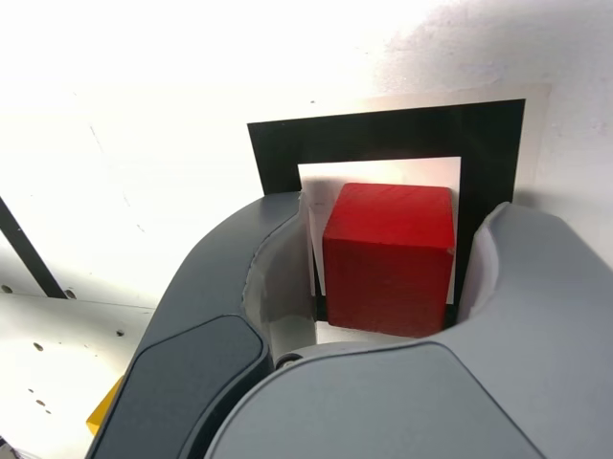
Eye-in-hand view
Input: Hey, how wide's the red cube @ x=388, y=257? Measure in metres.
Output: 0.039
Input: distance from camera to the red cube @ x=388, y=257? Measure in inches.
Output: 4.5
